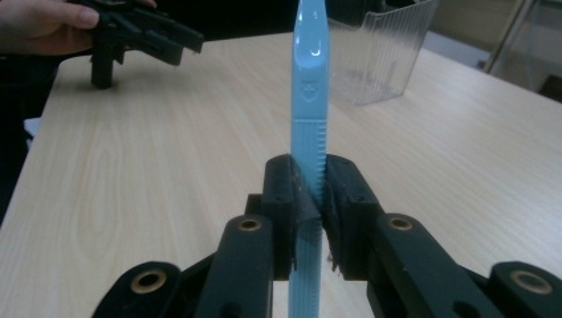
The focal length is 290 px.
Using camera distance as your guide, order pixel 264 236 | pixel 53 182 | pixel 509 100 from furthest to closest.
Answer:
1. pixel 509 100
2. pixel 53 182
3. pixel 264 236

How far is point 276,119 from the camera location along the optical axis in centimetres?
32.3

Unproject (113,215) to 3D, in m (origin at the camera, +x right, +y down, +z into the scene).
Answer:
(-0.125, 0.042, 0.214)

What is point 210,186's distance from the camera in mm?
240

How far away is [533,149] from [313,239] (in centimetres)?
32.5

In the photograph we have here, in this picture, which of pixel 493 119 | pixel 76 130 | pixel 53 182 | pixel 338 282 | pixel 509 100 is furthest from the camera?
pixel 509 100

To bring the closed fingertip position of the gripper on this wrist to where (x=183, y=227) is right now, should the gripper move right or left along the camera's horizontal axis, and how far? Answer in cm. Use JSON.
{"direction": "left", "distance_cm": 7.9}

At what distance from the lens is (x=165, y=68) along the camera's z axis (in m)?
0.424

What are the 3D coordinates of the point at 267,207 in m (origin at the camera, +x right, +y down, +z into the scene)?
(-0.003, 0.012, 0.071)

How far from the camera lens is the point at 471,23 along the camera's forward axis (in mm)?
1534

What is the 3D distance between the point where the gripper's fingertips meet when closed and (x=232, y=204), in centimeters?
12.6

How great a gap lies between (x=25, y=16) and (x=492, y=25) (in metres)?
1.837

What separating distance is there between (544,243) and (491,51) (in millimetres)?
1690

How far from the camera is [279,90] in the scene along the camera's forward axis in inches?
14.93

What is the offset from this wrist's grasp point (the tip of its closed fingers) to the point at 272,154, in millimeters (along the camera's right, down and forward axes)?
(-17, -11, 163)

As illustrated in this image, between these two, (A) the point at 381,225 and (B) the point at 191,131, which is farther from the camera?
(B) the point at 191,131

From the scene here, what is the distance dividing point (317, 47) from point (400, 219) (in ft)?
0.162

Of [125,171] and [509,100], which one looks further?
[509,100]

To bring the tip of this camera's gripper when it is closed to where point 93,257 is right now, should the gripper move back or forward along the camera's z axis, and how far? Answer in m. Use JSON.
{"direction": "forward", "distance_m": 0.074}

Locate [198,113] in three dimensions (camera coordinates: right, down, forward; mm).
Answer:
(-94, -52, 329)

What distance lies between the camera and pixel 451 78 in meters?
0.427

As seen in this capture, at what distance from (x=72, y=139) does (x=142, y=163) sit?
0.087 m

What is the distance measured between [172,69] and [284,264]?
41.1 cm

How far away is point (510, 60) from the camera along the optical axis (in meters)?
1.421

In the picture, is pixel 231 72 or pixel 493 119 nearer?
pixel 493 119

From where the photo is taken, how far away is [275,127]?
0.311m

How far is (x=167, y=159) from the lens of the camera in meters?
0.265
